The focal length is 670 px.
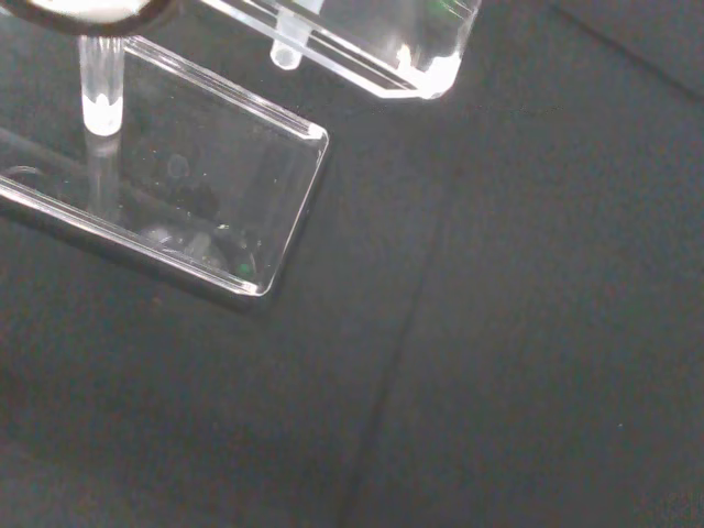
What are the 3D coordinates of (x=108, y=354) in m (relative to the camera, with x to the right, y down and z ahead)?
(-0.106, 0.039, 0.290)

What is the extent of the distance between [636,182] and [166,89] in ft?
0.927

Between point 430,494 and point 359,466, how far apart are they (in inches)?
1.53

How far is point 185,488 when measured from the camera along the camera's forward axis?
288 mm

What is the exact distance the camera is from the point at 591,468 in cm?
35.9

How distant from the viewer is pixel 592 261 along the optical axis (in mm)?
393

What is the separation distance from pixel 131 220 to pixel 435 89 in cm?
19.5

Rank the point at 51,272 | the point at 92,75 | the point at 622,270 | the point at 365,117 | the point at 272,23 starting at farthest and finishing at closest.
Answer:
the point at 622,270, the point at 365,117, the point at 51,272, the point at 92,75, the point at 272,23

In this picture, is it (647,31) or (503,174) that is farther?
(647,31)

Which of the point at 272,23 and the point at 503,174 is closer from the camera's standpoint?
the point at 272,23

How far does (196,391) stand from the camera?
11.78 inches

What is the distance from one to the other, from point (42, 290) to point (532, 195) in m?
0.262

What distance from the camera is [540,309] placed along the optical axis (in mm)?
372

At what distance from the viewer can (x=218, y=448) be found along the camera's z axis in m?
0.297

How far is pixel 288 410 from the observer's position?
31.1 centimetres

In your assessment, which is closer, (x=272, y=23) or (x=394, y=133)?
(x=272, y=23)

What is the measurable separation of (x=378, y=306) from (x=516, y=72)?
0.577 ft

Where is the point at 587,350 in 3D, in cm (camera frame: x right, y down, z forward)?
(12.9, 4.8, 37.6)

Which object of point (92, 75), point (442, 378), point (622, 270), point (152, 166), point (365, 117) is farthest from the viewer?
point (622, 270)

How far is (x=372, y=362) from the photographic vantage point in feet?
1.086

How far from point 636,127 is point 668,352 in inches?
5.65

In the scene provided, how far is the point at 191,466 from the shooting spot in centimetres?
29.1

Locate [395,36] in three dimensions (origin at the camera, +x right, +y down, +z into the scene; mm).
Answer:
(9, -52, 153)
